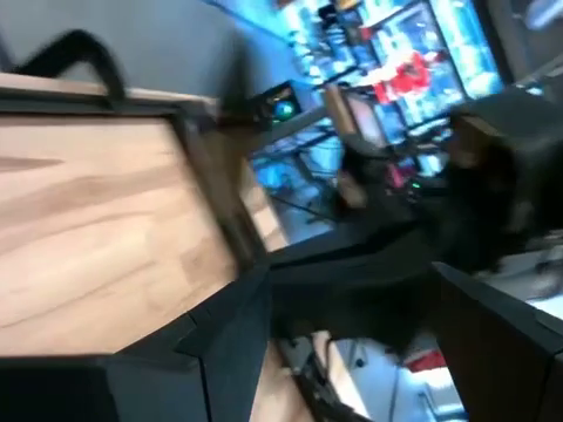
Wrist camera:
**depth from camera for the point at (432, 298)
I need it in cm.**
About 9.8 centimetres.

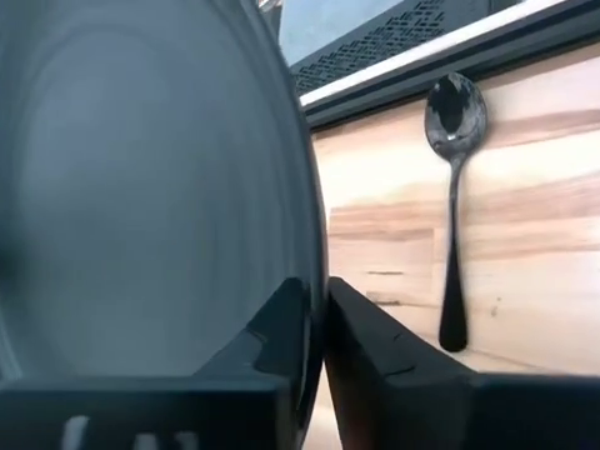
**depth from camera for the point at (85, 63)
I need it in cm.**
About 15.5 centimetres.

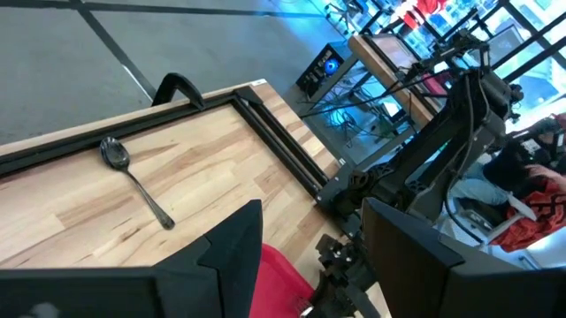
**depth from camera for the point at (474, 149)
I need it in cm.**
About 45.0 centimetres.

